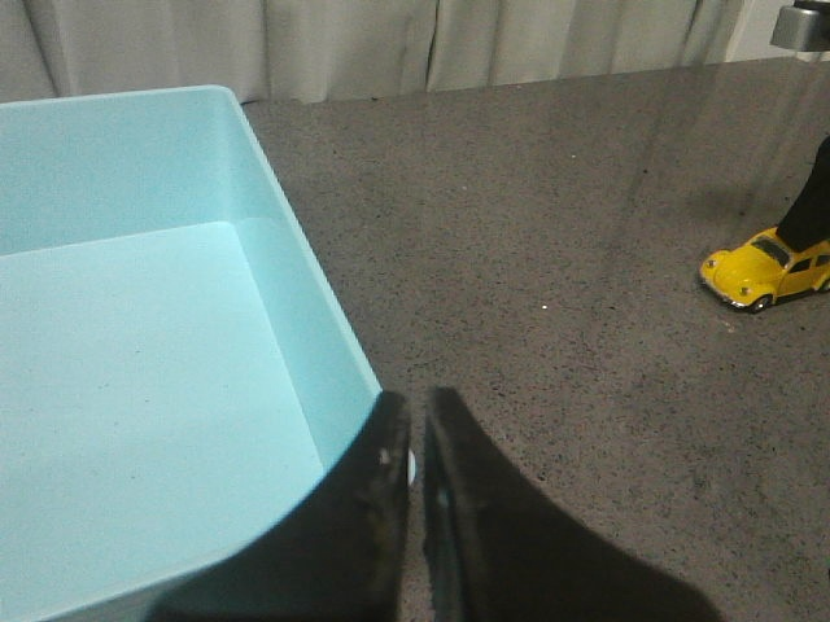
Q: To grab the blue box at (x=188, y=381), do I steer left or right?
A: left
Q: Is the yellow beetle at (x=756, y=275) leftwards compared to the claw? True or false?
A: false
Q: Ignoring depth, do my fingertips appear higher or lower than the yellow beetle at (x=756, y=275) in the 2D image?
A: lower
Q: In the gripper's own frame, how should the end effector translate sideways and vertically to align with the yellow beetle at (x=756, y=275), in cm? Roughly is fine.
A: right by 24, then down by 8
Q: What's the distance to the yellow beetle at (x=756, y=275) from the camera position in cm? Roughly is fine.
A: 44
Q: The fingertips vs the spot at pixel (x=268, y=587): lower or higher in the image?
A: higher
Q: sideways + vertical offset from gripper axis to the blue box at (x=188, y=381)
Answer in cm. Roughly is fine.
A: left by 12, then down by 10
